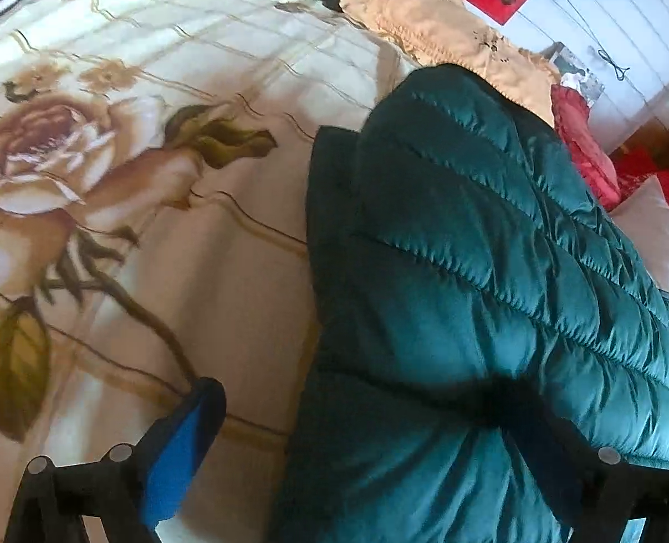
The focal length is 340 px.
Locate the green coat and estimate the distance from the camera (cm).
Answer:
[468, 317], 9.5 cm

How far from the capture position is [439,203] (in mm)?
108

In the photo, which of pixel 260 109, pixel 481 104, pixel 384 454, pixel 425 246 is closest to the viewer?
pixel 384 454

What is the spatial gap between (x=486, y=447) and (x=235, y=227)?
5.79 inches

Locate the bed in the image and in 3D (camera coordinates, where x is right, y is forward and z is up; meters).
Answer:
[91, 273], at (-0.109, 0.125, 0.001)

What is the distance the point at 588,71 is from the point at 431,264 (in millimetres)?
1287

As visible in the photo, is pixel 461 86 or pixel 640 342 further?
pixel 461 86

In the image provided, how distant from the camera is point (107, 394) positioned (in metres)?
0.104

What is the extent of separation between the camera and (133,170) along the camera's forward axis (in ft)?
0.528

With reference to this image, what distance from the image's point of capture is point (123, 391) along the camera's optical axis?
0.107 m

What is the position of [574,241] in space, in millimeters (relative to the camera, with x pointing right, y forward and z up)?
(106, 125, 15)

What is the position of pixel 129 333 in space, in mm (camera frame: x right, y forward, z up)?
(-84, 120, -24)

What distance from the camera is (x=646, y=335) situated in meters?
0.112

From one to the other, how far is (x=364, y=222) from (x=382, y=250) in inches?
0.48

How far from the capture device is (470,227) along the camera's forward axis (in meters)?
0.105

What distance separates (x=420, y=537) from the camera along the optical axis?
70 mm

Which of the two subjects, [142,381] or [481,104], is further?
[481,104]

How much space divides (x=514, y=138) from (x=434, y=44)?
0.707 metres

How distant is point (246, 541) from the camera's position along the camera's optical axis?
9.5cm
